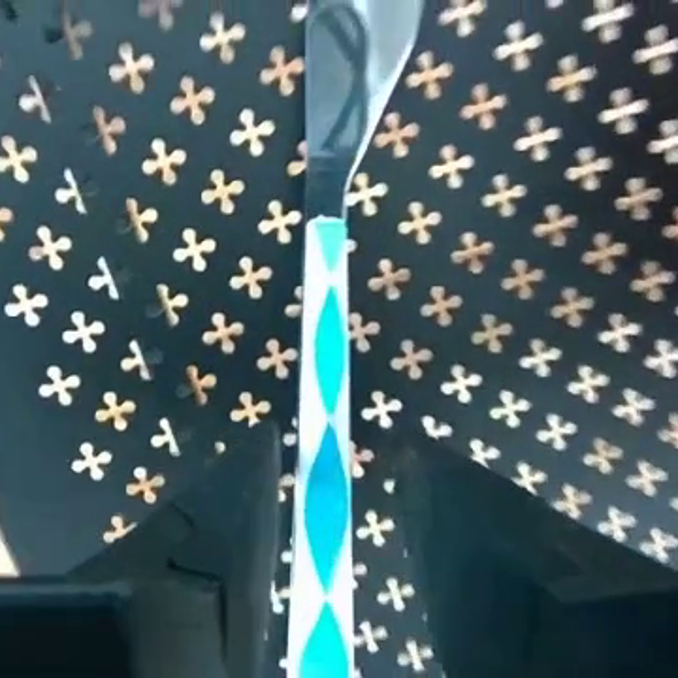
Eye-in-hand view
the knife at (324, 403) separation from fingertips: 0.9cm
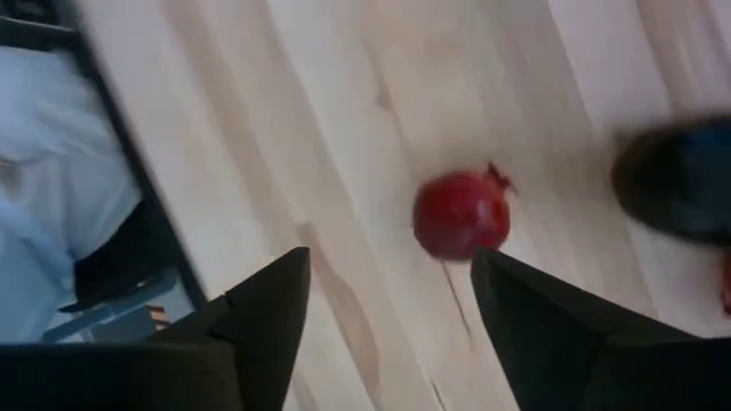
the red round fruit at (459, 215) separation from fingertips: 7.7cm
